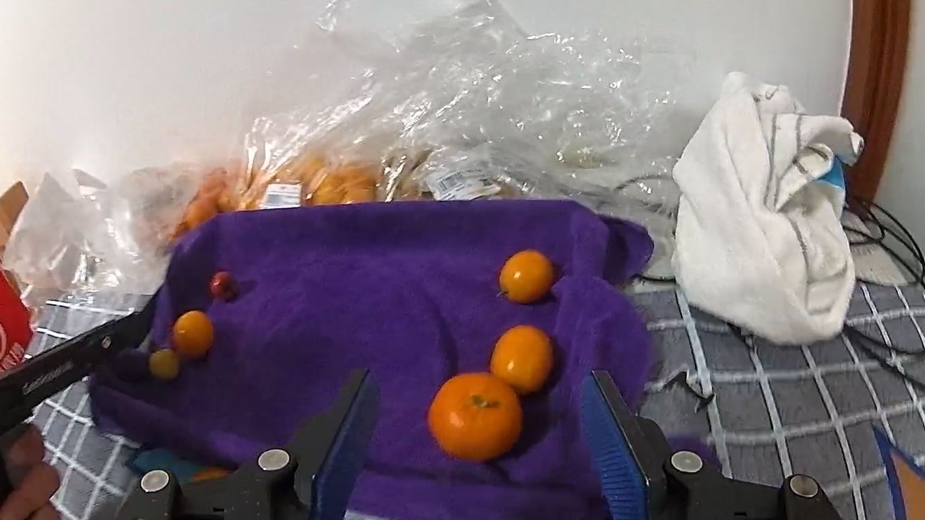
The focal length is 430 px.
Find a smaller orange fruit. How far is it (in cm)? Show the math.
Position in the image: (521, 358)
Edges: (499, 338), (548, 376)
Span in the image = sqrt((548 - 499)^2 + (376 - 338)^2) = 62 px
Real span ≈ 3.1 cm
Distance from the camera = focal length * real span / span in the image = 430 * 3.1 / 62 = 21.5 cm
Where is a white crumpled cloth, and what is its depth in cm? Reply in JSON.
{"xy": [762, 228], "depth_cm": 19.6}
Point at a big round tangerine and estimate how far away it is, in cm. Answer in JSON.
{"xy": [474, 416], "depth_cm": 17.4}
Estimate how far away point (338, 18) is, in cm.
35.7
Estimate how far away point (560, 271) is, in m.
0.265
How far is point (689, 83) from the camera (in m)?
0.365
